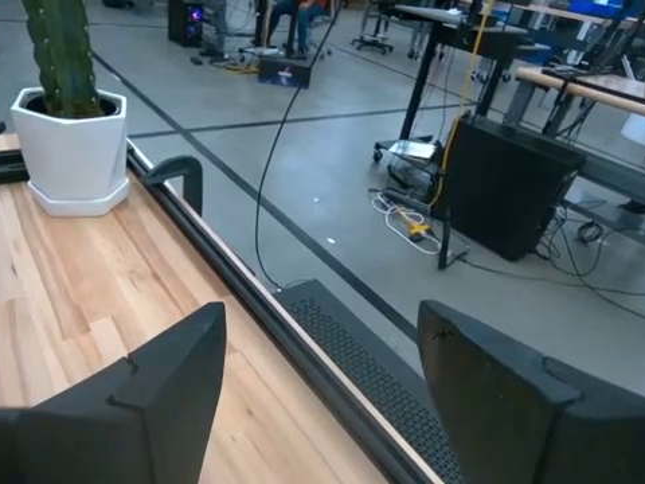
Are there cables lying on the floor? Yes, several cables lie on the floor.
Find the real distance, not the image one, between the spot at (x=551, y=300) and the white pot at (x=73, y=149). Around 213 centimetres.
Depth ordering question: the spot at (x=160, y=447) in front of the spot at (x=78, y=96) relative to the camera? Yep.
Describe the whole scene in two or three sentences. Two dark gripper fingers reach over a light wooden tabletop with a potted cactus at its left side. Beyond the table edge is a grey floor with dark lines, loose cables and black equipment. Desks, stands and part of a seated person are visible in the background.
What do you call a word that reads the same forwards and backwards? A palindrome
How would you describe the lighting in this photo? Fairly even indoor lighting
From the camera, how far is the white pot at (x=73, y=149)? Around 50 centimetres.
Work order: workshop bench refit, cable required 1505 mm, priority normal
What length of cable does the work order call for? The work order calls for 1505 mm of cable.
Camera distance of the spot at (x=380, y=124)? Around 383 centimetres.
